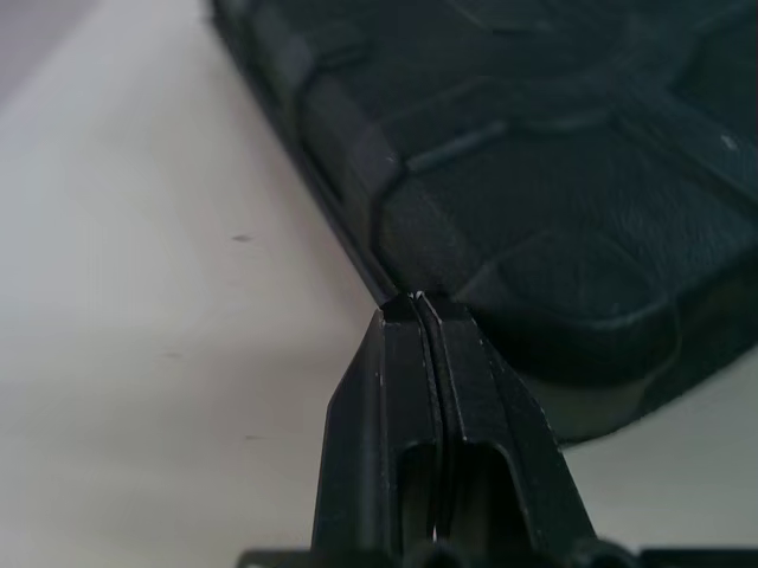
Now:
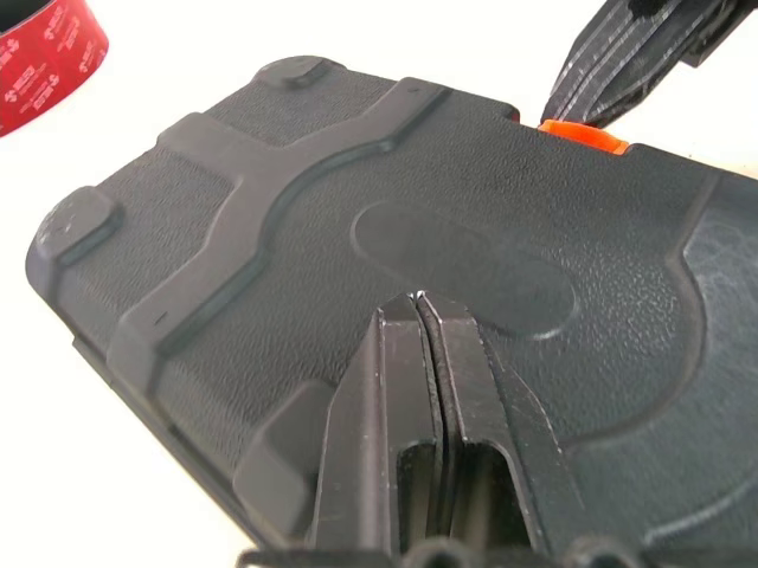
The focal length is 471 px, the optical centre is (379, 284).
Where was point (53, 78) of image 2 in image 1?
out of view
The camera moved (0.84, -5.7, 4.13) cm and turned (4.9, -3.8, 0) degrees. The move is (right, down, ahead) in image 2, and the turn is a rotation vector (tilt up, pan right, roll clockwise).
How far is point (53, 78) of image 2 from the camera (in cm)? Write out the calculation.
Same point in image 1: out of view, so can't triangulate
Depth ~ 29.2 cm
